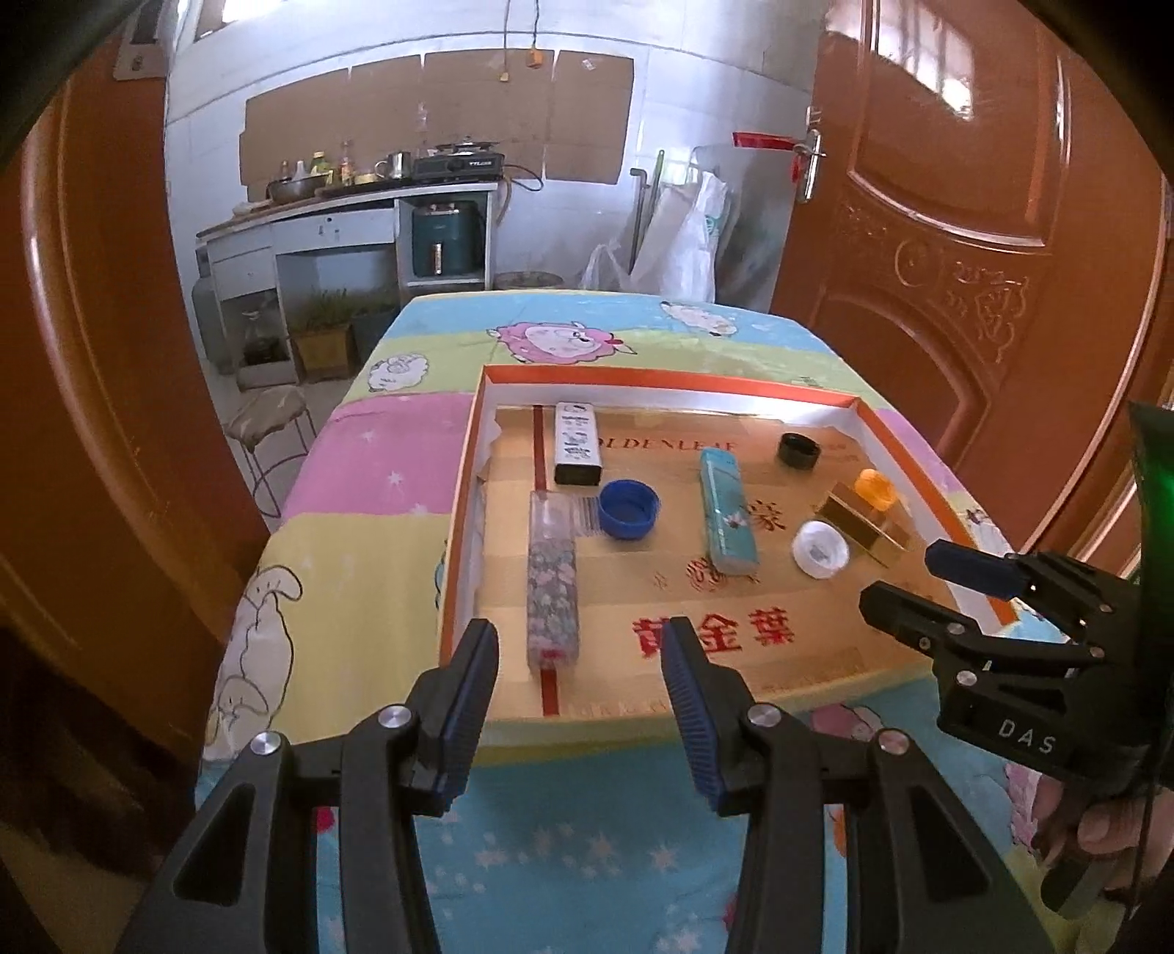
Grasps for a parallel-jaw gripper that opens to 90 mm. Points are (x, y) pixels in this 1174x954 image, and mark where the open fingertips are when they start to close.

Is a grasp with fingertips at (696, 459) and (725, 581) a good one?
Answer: Yes

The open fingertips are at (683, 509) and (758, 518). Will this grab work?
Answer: Yes

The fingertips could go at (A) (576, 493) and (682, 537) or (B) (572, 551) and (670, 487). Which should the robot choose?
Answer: A

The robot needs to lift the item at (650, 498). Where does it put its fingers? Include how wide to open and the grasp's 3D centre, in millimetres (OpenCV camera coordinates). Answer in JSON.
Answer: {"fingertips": [[558, 496], [695, 537]], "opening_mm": 73, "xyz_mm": [22, 2, 227]}

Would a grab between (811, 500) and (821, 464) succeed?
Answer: No

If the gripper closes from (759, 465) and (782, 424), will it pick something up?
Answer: No

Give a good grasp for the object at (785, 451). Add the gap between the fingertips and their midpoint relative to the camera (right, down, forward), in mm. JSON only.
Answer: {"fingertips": [[765, 437], [828, 471]], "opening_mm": 51, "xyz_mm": [149, -41, 287]}

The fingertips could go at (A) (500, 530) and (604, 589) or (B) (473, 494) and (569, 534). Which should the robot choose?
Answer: A

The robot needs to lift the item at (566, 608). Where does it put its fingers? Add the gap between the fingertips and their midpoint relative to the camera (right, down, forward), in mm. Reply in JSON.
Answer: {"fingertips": [[503, 580], [597, 581]], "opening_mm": 41, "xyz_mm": [-14, 30, 194]}

